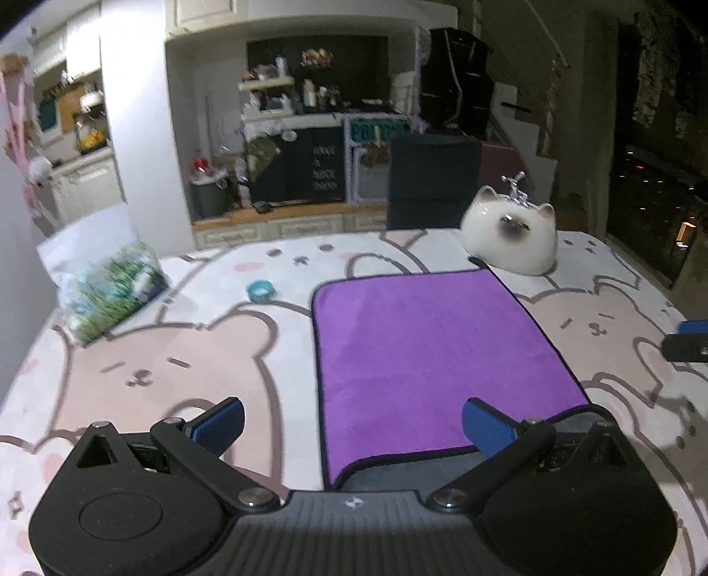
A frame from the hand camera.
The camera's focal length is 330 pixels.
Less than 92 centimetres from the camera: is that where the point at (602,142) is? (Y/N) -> N.
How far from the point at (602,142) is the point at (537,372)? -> Straight line: 3001 millimetres.
